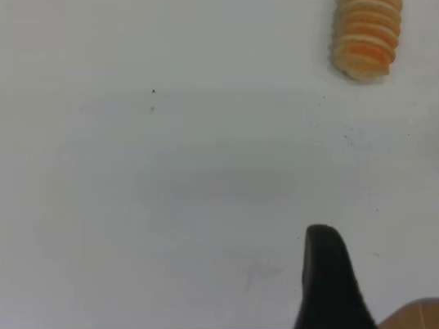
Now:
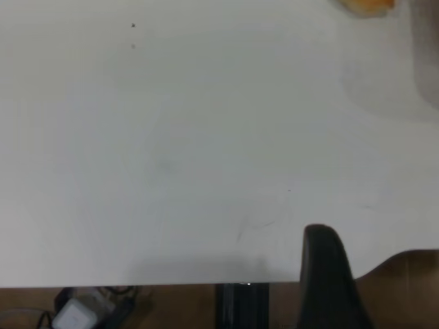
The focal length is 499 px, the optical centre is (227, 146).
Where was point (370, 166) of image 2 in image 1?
[378, 215]
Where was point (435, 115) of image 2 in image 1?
[437, 169]
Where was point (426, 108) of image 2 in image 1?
[428, 162]
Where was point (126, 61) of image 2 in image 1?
[145, 120]
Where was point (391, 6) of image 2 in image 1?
[387, 71]
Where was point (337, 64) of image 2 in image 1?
[340, 123]
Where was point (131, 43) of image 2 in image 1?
[150, 104]
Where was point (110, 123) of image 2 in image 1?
[127, 174]
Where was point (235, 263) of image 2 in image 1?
[245, 310]
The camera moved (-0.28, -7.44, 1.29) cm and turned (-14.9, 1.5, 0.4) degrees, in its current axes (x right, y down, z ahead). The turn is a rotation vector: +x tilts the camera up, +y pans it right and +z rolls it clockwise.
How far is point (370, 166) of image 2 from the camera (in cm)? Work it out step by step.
Match in image 1: (378, 215)
Lens distortion: small
With the camera's turn undone = (378, 215) rotated by (14.9, -1.5, -0.4) degrees = (364, 83)
Parallax in y = 83 - 166 = -83 px
Pixels from centre = 83 - 146 = -63 px
Depth = (focal length * move down - pixels from centre * move ahead) / parallax = (499 * (-7.44) - (-63) * 1.29) / (-83) = (-3712.56 - (-81.27)) / (-83) = -3631.29 / (-83) = 43.8 cm
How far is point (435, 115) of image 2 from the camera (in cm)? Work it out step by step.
Match in image 1: (437, 169)
Lens distortion: small
With the camera's turn undone = (437, 169) rotated by (14.9, -1.5, -0.4) degrees = (426, 37)
Parallax in y = 37 - 115 = -78 px
Pixels from centre = 37 - 146 = -109 px
Depth = (focal length * move down - pixels from centre * move ahead) / parallax = (499 * (-7.44) - (-109) * 1.29) / (-78) = (-3712.56 - (-140.61)) / (-78) = -3571.95 / (-78) = 45.8 cm
